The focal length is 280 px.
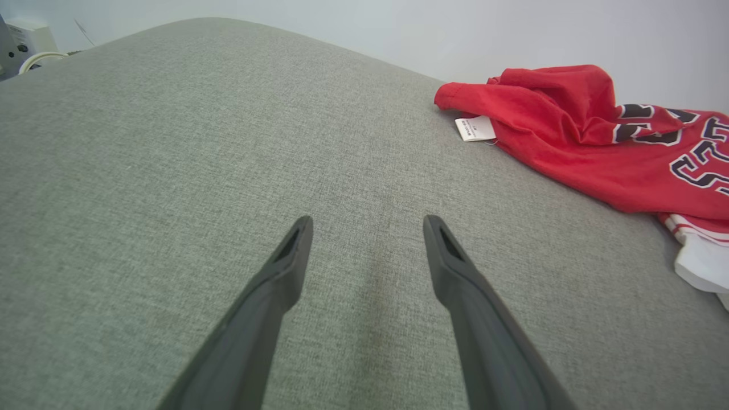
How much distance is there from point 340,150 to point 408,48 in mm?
448

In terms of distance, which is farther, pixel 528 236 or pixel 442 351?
pixel 528 236

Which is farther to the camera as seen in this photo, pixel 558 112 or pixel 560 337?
pixel 558 112

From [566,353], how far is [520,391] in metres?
0.12

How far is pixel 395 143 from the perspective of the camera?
216 mm

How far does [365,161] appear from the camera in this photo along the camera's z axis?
0.19 meters

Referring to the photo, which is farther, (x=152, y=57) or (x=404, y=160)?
(x=152, y=57)

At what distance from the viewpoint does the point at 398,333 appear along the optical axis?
13.0 centimetres

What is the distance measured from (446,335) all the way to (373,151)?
13.2 centimetres

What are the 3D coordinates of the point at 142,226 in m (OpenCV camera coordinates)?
(-0.110, 0.005, 0.133)

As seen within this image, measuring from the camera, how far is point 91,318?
0.11 metres

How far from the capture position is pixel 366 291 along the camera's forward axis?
0.14 metres

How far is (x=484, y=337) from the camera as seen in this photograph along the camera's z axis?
6.2 centimetres

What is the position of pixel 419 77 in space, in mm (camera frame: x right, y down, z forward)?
(72, -181, 350)

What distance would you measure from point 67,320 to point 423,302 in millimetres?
157

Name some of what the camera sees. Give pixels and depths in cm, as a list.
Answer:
- garment [598, 137]: 25.0 cm

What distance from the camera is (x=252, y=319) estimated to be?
0.07 meters

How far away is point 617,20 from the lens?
0.44 meters
